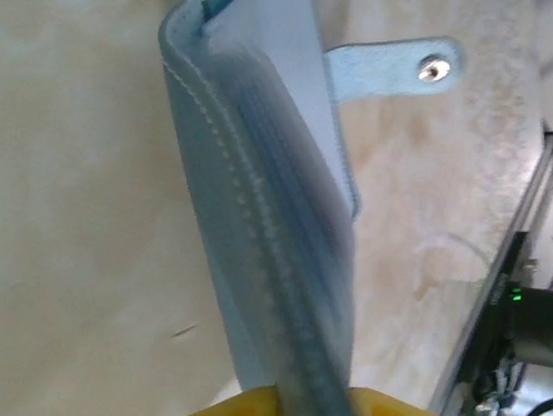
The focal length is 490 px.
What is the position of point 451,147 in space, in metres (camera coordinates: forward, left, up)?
(0.296, -0.107, 0.037)

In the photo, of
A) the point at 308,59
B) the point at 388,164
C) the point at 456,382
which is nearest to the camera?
the point at 308,59

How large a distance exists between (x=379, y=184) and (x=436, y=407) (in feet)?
0.515

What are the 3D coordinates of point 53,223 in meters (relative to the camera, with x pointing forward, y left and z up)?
(0.106, 0.047, -0.003)

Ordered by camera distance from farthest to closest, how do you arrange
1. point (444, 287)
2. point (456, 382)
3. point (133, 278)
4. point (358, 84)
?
1. point (456, 382)
2. point (444, 287)
3. point (358, 84)
4. point (133, 278)

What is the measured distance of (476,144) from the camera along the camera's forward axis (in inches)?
13.34

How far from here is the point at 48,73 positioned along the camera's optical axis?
0.344 ft

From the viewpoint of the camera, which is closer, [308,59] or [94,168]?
[94,168]

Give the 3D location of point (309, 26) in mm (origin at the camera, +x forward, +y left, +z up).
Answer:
(145, -10, 52)

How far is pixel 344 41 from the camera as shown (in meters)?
0.196

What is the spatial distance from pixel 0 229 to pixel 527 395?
52.2 cm

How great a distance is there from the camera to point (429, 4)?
26.4cm

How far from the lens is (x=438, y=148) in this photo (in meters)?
0.281

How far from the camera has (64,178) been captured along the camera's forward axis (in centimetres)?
10.8

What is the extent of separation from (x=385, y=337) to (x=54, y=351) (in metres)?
0.164

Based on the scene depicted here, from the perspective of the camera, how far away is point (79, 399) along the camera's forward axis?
0.360 ft

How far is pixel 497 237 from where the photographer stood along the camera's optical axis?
392 mm

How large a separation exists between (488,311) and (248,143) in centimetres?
33.8

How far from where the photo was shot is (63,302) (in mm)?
107

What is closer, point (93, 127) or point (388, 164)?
point (93, 127)

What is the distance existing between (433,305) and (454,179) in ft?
0.265

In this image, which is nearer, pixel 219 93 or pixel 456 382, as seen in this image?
pixel 219 93

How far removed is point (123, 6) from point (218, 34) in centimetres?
2.5
